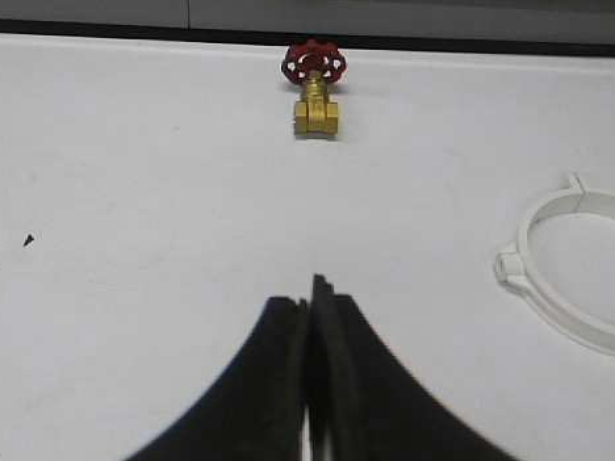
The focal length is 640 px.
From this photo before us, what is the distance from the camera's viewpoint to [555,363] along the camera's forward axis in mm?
383

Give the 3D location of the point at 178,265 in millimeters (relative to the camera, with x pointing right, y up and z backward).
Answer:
(-82, -22, -409)

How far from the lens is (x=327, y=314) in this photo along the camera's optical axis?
11.6cm

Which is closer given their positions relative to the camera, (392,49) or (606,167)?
(606,167)

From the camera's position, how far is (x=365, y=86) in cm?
54.2

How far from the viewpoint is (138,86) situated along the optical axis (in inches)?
20.46

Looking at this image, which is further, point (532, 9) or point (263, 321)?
point (532, 9)

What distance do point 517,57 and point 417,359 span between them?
0.335 m

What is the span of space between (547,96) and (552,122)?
1.35 inches

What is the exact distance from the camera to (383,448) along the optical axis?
2.83 inches

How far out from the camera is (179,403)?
351 millimetres

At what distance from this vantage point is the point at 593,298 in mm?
415

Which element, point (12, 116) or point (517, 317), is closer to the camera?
point (517, 317)

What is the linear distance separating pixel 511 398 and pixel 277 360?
0.302 m

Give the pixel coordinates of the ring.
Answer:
[613, 283]

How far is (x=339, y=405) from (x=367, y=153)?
413 mm

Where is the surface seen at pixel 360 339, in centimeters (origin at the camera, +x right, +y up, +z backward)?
(0.9, -1.7, -10.5)

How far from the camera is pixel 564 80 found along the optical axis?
56.6 cm
